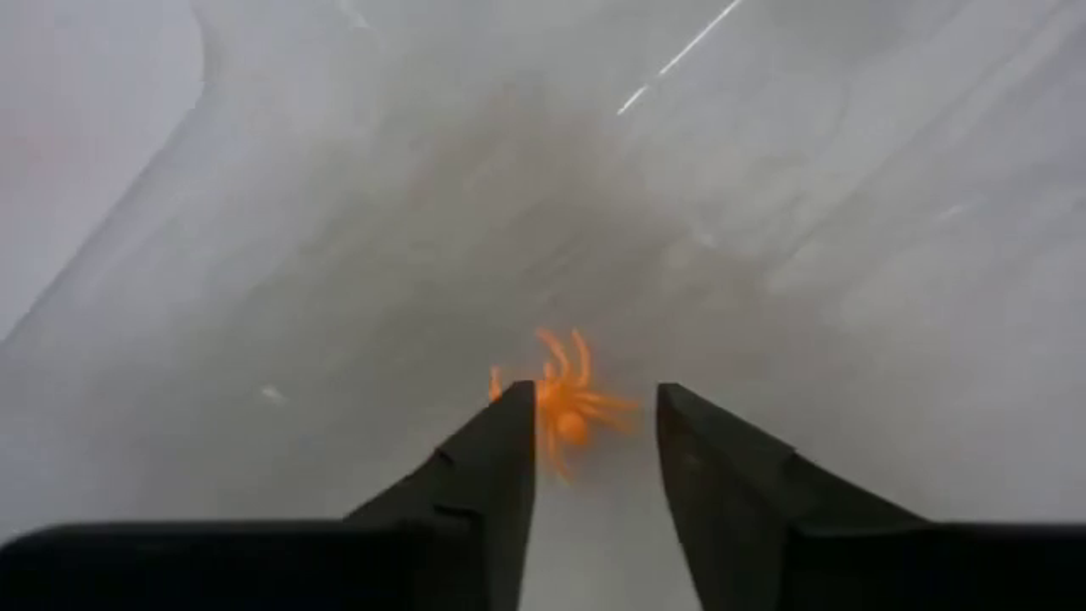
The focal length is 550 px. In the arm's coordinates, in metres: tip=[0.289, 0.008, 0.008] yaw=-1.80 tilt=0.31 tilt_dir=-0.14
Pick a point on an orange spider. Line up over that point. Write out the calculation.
Orange spider: pixel (560, 408)
Spot straight below the gripper: (595, 392)
Error right in the picture ≈ -0.008 m
Error up in the picture ≈ -0.003 m
Picture right, in the arm's axes = (cos(yaw), sin(yaw)) = (cos(-1.80), sin(-1.80)) = (-0.227, -0.974)
Picture up, in the arm's axes = (-sin(yaw), cos(yaw)) = (0.974, -0.227)
Move = error right × picture right + error up × picture up = -0.008 × (-0.227, -0.974) + (-0.003) × (0.974, -0.227) = (-0.001, 0.008) m
Goal = tip + move = (0.289, 0.008) + (-0.001, 0.008) = (0.288, 0.016) m
Length of the move = √((-0.001)² + 0.008²) = 0.008 m
Lined up to begin with (within 0.02 m)? 0.008 < 0.02, so yes
